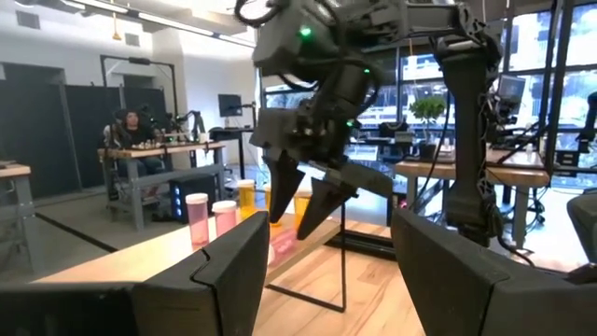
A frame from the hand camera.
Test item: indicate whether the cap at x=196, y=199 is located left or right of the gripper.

It's left for the cap at x=196, y=199.

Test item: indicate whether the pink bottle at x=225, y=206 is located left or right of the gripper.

It's left for the pink bottle at x=225, y=206.

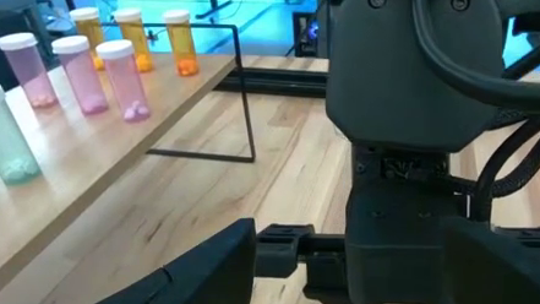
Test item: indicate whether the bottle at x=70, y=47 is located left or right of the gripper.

It's left for the bottle at x=70, y=47.

